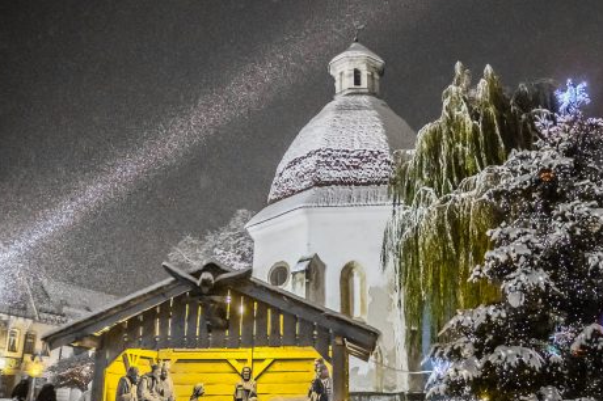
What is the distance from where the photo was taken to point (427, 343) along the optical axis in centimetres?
2179

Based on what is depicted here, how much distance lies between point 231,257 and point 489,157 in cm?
3343

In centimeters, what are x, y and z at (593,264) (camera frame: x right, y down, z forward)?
(489, 107, 1079)

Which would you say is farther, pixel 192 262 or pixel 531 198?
pixel 192 262

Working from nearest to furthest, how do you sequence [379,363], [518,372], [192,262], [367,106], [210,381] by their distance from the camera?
[518,372], [210,381], [379,363], [367,106], [192,262]

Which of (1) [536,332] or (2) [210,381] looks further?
(2) [210,381]

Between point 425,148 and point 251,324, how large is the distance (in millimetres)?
7159

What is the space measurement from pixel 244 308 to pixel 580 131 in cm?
713

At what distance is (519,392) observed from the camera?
1107cm

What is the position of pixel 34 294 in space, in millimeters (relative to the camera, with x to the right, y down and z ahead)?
(-21099, 7417, 54911)

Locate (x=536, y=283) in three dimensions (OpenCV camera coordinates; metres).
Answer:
(3.97, 1.41, 10.94)

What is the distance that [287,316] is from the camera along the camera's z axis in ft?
40.2

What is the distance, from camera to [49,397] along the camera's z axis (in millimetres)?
23229

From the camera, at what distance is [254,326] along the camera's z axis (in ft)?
40.1

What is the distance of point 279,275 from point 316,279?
2.31 m

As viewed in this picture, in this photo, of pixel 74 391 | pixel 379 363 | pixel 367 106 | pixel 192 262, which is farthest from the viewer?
pixel 192 262

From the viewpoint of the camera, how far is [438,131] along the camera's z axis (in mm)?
16845

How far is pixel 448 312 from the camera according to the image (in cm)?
1560

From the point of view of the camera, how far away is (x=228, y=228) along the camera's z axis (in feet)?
172

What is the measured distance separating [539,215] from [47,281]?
55.0 m

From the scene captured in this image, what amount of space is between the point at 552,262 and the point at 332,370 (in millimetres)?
4396

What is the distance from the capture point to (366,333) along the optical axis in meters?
11.9

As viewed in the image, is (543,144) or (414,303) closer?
(543,144)
